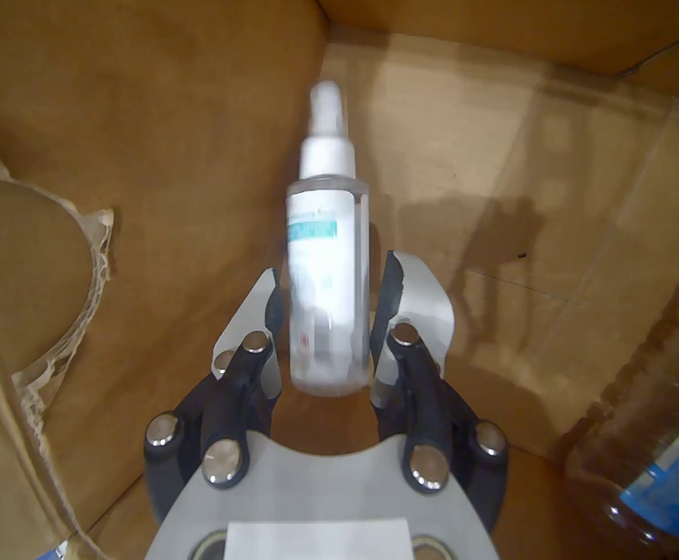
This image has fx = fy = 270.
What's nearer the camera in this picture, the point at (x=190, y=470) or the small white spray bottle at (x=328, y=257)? point at (x=190, y=470)
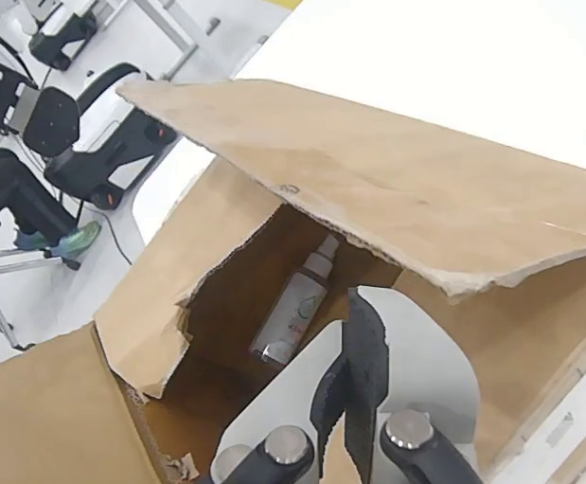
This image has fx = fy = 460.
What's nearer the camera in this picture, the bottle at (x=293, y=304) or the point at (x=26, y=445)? point at (x=26, y=445)
